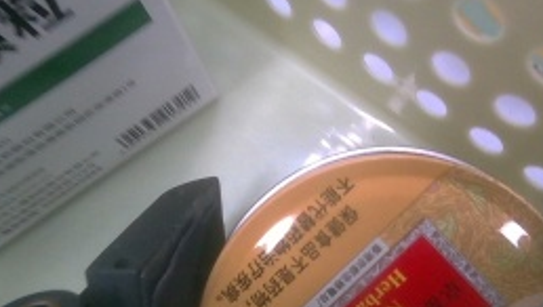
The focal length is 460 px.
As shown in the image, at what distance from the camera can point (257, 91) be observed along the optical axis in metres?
0.128

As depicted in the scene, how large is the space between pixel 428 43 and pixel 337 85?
4.0cm

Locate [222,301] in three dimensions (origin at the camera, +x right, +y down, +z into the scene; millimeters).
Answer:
(-7, 23, 71)

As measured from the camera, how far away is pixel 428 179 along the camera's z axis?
6.5 cm

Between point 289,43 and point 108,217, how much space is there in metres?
0.065

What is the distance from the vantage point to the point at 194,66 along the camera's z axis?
0.110 meters

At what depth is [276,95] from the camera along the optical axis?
0.127 m

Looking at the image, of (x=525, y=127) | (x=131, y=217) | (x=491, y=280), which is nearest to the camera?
(x=491, y=280)

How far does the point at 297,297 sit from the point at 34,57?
5.7 cm

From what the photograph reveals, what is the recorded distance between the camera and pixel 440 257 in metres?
0.064

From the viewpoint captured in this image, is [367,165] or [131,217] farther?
[131,217]

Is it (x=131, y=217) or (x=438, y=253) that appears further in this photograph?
(x=131, y=217)

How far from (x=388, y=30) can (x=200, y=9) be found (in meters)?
0.064

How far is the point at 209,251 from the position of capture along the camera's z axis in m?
0.085

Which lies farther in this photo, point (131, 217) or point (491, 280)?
point (131, 217)

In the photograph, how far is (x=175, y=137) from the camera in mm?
127

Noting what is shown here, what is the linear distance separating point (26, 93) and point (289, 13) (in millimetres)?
58

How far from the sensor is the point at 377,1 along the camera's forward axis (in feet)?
0.282

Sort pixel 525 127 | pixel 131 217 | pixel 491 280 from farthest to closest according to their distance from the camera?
pixel 131 217 → pixel 525 127 → pixel 491 280

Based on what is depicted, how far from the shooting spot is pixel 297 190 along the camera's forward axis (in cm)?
6.9

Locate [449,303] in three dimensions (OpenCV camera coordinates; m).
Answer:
(0.026, 0.022, 0.063)

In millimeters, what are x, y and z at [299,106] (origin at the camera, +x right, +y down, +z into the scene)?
(8, -13, 125)
